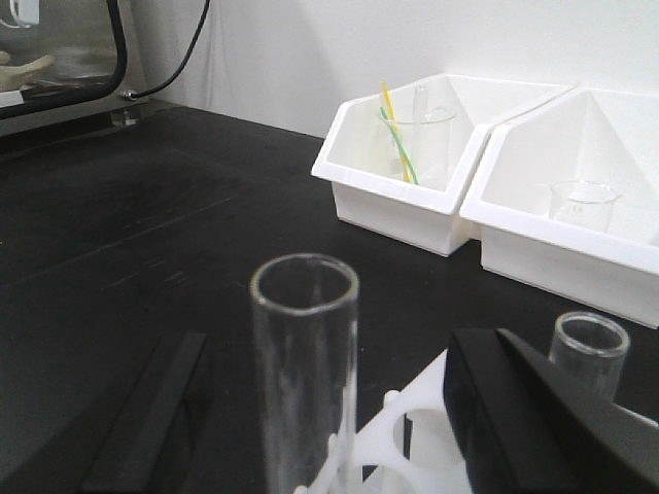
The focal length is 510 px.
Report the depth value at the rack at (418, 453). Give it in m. approximately 0.172 meters
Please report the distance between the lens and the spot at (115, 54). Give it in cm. approximately 85.8 centimeters
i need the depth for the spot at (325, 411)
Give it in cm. approximately 11.4 centimeters
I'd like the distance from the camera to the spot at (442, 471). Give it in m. approximately 0.164 meters
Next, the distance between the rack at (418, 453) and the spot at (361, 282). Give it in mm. approximately 285 millimeters
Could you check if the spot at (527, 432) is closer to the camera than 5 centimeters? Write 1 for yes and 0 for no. 0
